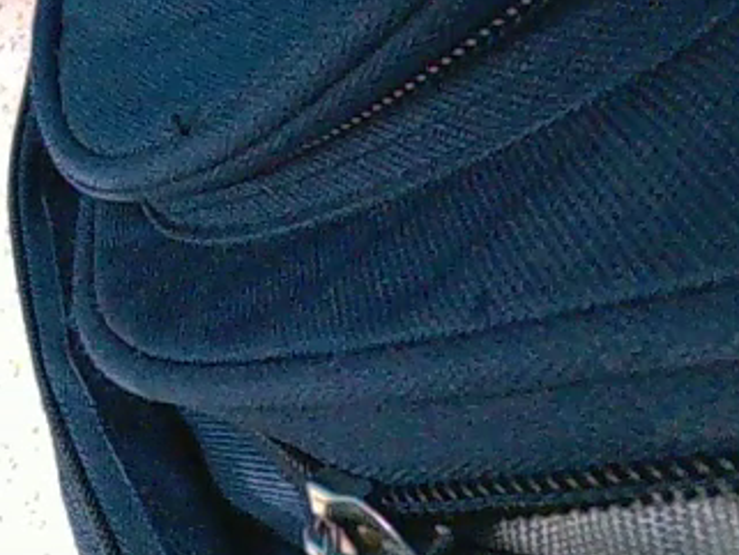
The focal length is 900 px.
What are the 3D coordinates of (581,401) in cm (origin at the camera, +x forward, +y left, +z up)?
(7.4, -1.7, -1.0)

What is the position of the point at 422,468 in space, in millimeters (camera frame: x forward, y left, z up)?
(86, -5, -18)

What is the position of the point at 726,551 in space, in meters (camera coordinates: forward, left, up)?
(0.071, -0.028, -0.022)

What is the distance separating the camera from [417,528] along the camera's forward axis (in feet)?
0.285

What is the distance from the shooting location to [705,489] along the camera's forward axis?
7.1 cm

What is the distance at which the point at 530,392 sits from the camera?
3.01 inches

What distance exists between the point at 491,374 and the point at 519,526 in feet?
0.051

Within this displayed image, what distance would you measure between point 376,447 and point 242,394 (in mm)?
16

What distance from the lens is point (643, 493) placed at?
74 mm

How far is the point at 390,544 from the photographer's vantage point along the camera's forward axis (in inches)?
3.42

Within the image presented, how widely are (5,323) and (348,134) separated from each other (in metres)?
0.182

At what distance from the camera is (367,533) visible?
8.8 centimetres

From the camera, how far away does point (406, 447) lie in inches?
3.39

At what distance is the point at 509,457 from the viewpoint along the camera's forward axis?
8.0cm

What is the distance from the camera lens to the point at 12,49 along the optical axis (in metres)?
0.281

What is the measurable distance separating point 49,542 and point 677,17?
19.1 centimetres
